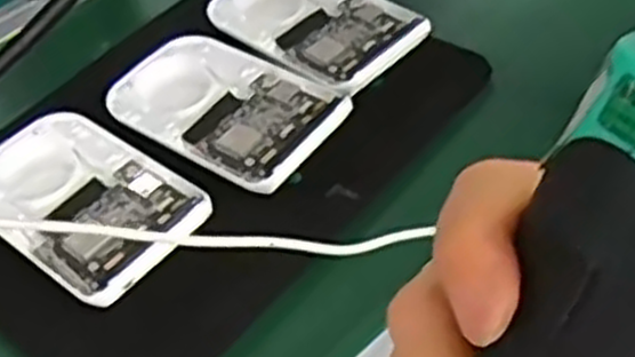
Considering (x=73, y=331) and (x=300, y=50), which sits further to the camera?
(x=300, y=50)

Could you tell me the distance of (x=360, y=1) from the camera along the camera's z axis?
0.670 metres

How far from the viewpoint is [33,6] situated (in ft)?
2.436

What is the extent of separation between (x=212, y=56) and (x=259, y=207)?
149 mm

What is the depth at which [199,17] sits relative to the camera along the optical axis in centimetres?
66.6

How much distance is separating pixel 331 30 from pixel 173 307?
0.248 m

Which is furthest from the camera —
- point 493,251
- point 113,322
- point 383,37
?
point 383,37

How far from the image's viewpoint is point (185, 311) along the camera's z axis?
504 mm

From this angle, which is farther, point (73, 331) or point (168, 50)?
point (168, 50)

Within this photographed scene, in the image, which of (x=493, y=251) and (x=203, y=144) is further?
(x=203, y=144)

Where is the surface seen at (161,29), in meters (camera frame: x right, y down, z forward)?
(-0.114, -0.108, 0.659)

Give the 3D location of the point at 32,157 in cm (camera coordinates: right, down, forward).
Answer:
(-18.5, -1.4, 59.0)

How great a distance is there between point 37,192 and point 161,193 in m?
0.083

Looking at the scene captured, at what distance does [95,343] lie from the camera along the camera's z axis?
495 millimetres

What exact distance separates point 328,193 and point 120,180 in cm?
13.2

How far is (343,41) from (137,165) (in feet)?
0.563

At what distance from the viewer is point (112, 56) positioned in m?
0.645

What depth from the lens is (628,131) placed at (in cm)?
15.6

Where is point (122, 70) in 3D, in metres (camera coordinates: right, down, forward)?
(-0.136, -0.076, 0.635)

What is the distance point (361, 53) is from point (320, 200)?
0.135 metres

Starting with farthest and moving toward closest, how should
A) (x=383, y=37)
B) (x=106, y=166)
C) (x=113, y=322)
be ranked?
(x=383, y=37) > (x=106, y=166) > (x=113, y=322)

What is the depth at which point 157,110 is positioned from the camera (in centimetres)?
61.2

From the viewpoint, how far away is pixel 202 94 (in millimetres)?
622
